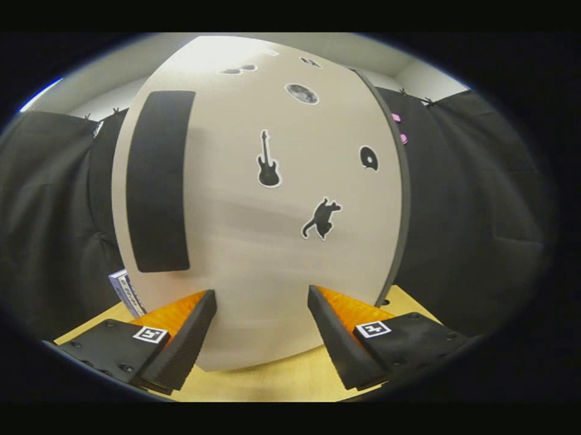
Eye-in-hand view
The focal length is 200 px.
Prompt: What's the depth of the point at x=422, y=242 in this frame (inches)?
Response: 33.2 inches.

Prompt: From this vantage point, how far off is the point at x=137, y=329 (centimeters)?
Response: 5.8 centimeters.

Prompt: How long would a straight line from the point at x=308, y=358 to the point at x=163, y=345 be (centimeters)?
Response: 45.2 centimeters.

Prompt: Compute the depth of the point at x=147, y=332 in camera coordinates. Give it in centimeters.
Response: 5.9 centimeters.

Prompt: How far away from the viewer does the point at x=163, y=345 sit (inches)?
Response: 2.2 inches.

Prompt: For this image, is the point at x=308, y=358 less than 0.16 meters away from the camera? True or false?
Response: False.

